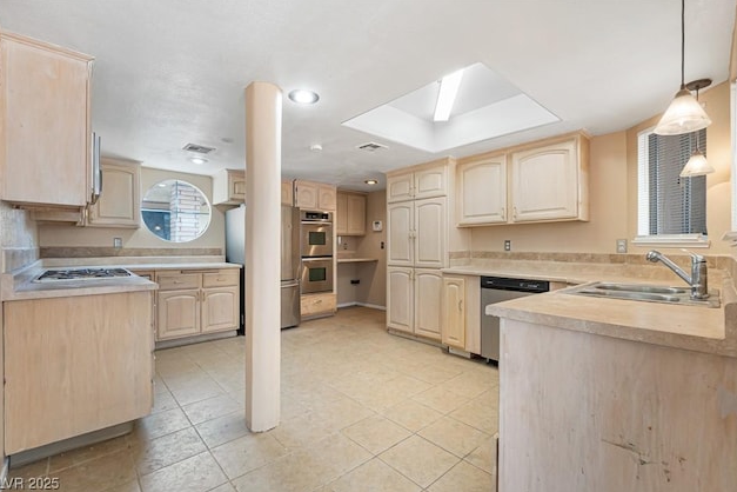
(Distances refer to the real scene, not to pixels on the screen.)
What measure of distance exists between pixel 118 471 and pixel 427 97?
330 centimetres

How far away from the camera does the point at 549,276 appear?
9.53 feet

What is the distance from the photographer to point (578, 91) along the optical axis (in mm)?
2177

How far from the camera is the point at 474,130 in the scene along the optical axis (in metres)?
3.22

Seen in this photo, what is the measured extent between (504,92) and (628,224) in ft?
5.13

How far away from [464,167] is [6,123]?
360 centimetres

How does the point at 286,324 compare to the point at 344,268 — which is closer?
the point at 286,324

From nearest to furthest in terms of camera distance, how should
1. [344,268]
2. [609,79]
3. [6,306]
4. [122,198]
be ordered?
[6,306] → [609,79] → [122,198] → [344,268]

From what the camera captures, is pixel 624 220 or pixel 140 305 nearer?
pixel 140 305

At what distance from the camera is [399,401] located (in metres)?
2.46

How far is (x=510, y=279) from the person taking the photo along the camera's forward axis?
3048 mm

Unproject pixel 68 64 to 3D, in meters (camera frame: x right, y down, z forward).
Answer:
(-1.58, -0.96, 1.75)

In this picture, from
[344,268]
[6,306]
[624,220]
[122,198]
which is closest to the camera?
[6,306]

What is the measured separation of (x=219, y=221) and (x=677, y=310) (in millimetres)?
4947

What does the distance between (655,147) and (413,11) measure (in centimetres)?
250

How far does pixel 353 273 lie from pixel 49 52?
16.7ft

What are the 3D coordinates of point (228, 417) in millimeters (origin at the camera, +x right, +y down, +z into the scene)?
(-942, 1152, 2228)

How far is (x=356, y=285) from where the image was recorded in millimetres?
6390

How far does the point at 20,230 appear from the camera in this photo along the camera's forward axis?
234 cm

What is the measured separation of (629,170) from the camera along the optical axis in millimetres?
2864

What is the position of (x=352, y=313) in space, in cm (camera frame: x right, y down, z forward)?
(-28, 114, 558)

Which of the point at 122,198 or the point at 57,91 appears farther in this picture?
the point at 122,198

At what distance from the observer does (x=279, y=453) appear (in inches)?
72.2
